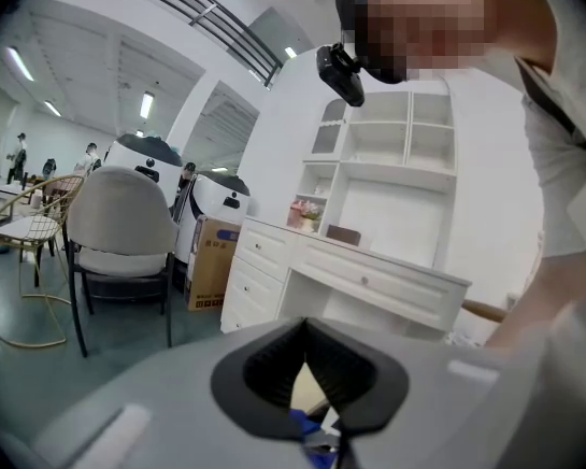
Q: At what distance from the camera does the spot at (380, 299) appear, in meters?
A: Its depth is about 0.44 m.
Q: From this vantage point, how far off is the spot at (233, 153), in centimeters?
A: 428 cm, roughly.
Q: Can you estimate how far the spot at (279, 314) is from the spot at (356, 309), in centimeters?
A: Estimated: 64 cm.
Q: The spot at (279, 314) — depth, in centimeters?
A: The spot at (279, 314) sits about 67 cm away.
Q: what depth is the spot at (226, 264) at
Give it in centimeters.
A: The spot at (226, 264) sits about 114 cm away.
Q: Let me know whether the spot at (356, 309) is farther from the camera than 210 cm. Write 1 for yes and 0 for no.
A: 0
